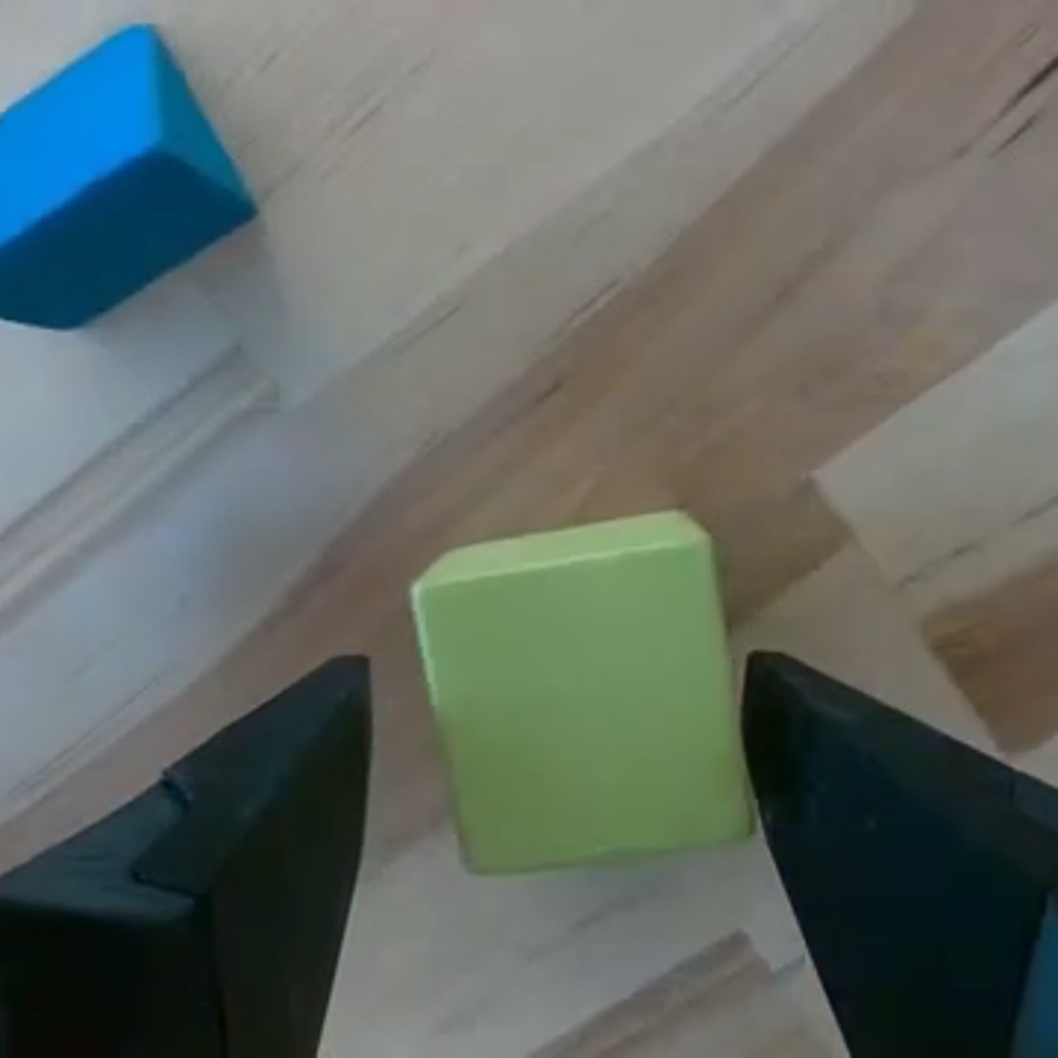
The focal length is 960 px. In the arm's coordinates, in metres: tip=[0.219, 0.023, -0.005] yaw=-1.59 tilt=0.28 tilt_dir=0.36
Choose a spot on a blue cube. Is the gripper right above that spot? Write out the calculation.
Blue cube: pixel (101, 192)
Going straight down, the gripper lands at: (570, 704)
Gap right in the picture ≈ -0.048 m
Gap up in the picture ≈ 0.055 m
Picture right, in the arm's axes = (cos(yaw), sin(yaw)) = (cos(-1.59), sin(-1.59)) = (-0.019, -1.000)
Picture up, in the arm's axes = (-sin(yaw), cos(yaw)) = (1.000, -0.019)
Move = gap right × picture right + gap up × picture up = -0.048 × (-0.019, -1.000) + 0.055 × (1.000, -0.019) = (0.056, 0.047) m
Target = tip + move = (0.219, 0.023) + (0.056, 0.047) = (0.275, 0.070) m
Distance to move = √(0.056² + 0.047²) = 0.073 m
Lined up (within 0.02 m)? 0.073 ≥ 0.02, so no
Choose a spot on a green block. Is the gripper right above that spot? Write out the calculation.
Green block: pixel (571, 618)
Going straight down, the gripper lands at: (570, 704)
Gap right in the picture ≈ 0.000 m
Gap up in the picture ≈ 0.013 m
Picture right, in the arm's axes = (cos(yaw), sin(yaw)) = (cos(-1.59), sin(-1.59)) = (-0.019, -1.000)
Picture up, in the arm's axes = (-sin(yaw), cos(yaw)) = (1.000, -0.019)
Move = gap right × picture right + gap up × picture up = 0.000 × (-0.019, -1.000) + 0.013 × (1.000, -0.019) = (0.013, 0.000) m
Target = tip + move = (0.219, 0.023) + (0.013, 0.000) = (0.232, 0.023) m
Distance to move = √(0.013² + 0.000²) = 0.013 m
Lined up (within 0.02 m)? 0.013 < 0.02, so yes
